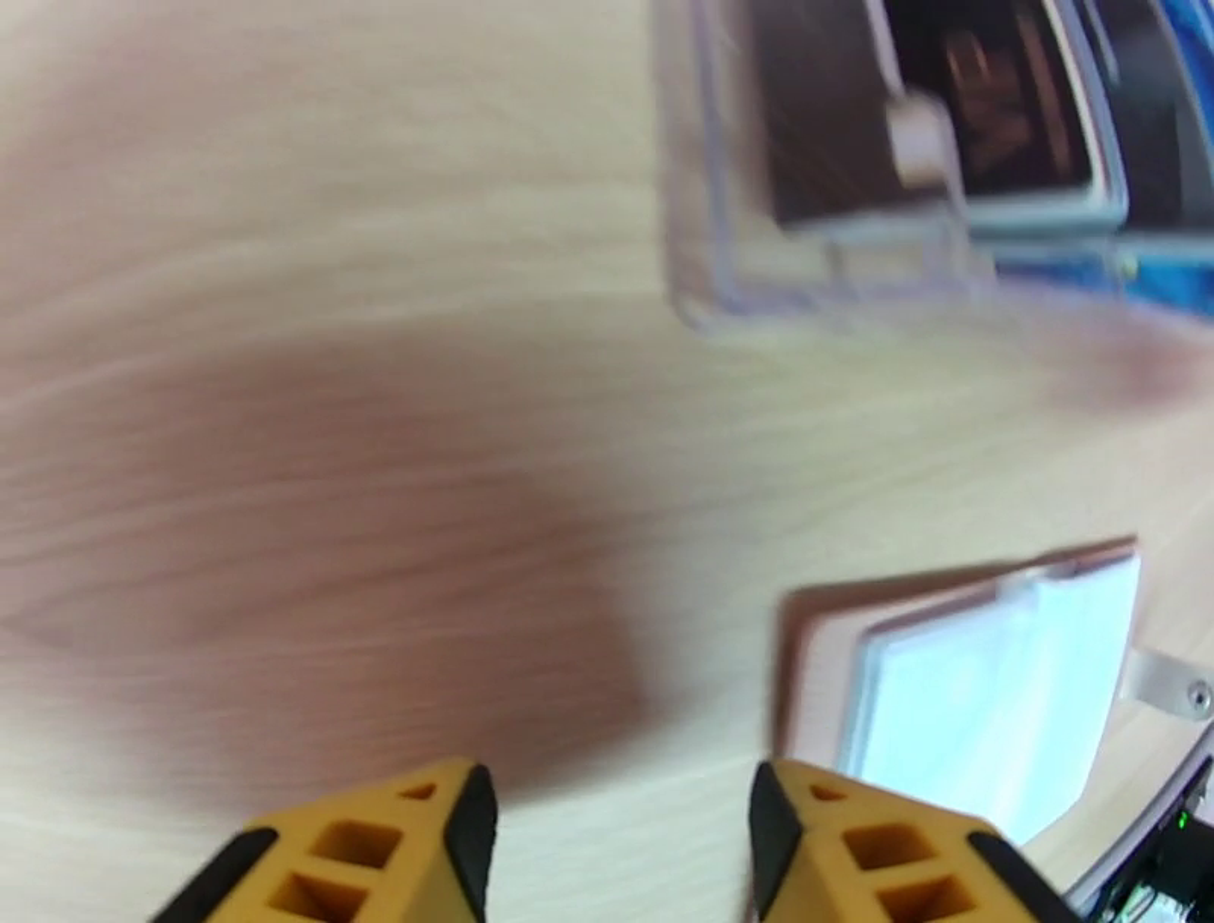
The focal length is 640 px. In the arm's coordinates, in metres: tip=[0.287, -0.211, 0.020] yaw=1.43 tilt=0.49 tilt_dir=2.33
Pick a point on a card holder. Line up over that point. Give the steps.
Card holder: at (987, 697)
Where the gripper would land: (594, 740)
Error right in the image ≈ 0.100 m
Error up in the image ≈ -0.011 m, ignoring height (the point only appears above the landing spot because of the viewpoint)
Image right, in the arm's axes = (cos(yaw), sin(yaw)) = (cos(1.43), sin(1.43)) = (0.140, 0.990)
Image up, in the arm's axes = (-sin(yaw), cos(yaw)) = (-0.990, 0.140)
Move = error right × image right + error up × image up = 0.100 × (0.140, 0.990) + (-0.011) × (-0.990, 0.140) = (0.025, 0.097) m
New position = tip + move = (0.287, -0.211) + (0.025, 0.097) = (0.312, -0.114) m
Length of the move = √(0.025² + 0.097²) = 0.100 m
Lined up before the move (within 0.02 m)? 0.100 ≥ 0.02, so no
